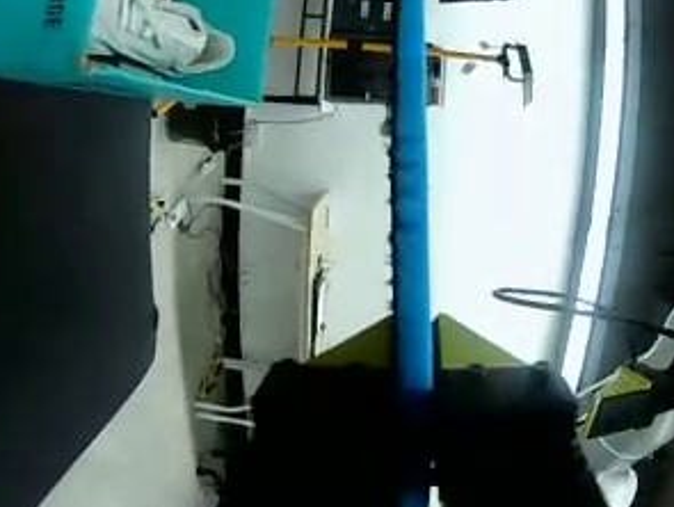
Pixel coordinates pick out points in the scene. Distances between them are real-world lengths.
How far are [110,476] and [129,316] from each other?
172.6 cm

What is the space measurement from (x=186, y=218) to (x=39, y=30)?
2.546 meters

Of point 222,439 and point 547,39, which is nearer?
point 547,39

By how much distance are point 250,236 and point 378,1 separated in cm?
181.5

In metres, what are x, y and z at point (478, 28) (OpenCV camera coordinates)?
(0.913, -1.458, 2.794)

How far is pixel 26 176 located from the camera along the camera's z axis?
375 millimetres

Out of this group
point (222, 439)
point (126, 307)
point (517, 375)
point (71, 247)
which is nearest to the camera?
point (517, 375)

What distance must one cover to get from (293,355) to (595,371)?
2.186 meters

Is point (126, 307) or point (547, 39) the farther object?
point (547, 39)

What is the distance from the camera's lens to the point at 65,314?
0.460m

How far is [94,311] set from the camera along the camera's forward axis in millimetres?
522

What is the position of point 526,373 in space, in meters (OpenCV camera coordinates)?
(0.033, 0.023, 0.082)

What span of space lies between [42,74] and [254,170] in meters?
2.995

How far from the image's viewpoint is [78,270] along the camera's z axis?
483 mm

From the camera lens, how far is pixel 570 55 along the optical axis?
280.7 cm

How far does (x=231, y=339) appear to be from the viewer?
3.591 metres

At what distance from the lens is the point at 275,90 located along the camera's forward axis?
2993mm

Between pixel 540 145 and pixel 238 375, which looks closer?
pixel 540 145

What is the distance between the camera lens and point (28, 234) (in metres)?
0.389

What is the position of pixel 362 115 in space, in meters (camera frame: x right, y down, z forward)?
(0.155, -0.885, 3.001)

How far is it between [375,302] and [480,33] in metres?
1.962

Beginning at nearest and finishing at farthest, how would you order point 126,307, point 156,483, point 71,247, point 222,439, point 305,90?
point 71,247
point 126,307
point 156,483
point 305,90
point 222,439

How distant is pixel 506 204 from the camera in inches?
121.22
